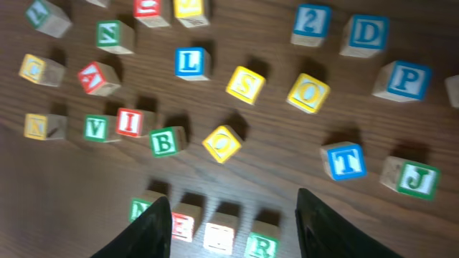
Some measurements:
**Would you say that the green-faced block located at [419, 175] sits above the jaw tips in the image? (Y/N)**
Y.

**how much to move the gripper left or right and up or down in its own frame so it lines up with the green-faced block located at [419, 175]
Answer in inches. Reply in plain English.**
The in-plane displacement from the gripper axis to the green-faced block located at [419, 175] amounts to 6.8 inches right and 2.2 inches down.

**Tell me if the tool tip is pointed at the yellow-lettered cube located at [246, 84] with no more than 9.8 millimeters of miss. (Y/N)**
N

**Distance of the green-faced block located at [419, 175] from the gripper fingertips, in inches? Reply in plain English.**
The gap between the jaw tips and the green-faced block located at [419, 175] is about 8.2 inches.

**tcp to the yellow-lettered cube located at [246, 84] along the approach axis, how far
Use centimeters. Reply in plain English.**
The axial distance from the jaws to the yellow-lettered cube located at [246, 84] is 16.1 centimeters.

